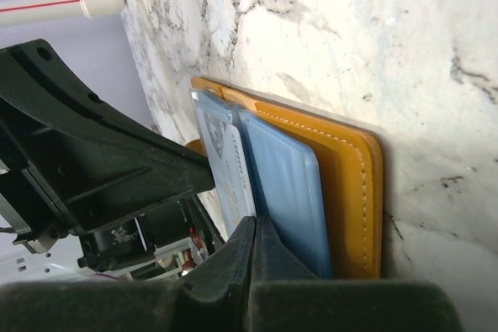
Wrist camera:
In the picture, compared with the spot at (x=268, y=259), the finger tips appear higher.
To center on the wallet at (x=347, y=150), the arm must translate right.
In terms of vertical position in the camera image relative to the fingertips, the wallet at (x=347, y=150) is further up.
